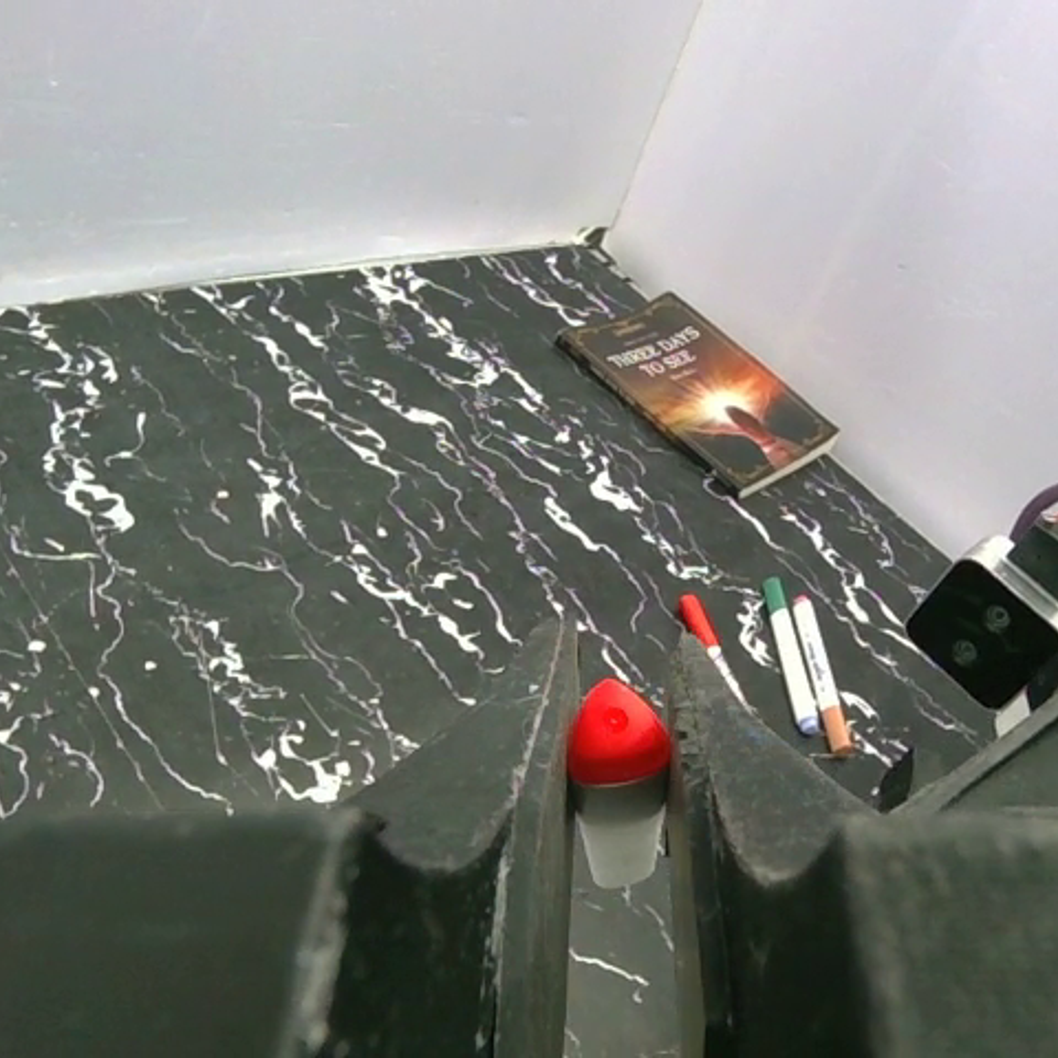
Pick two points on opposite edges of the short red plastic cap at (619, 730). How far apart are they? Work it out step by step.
True size: about 1.2 cm
Opposite edges: (619, 682), (619, 783)
Size in pixels = 783 - 682 = 101 px
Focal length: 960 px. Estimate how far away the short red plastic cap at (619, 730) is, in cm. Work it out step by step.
Depth = focal length * true size / size in pixels = 960 * 1.2 / 101 = 11.4 cm
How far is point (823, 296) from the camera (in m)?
0.840
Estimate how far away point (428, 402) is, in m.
0.669
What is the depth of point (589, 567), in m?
0.608
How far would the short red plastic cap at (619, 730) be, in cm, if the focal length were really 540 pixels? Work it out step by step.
Depth = focal length * true size / size in pixels = 540 * 1.2 / 101 = 6.4 cm
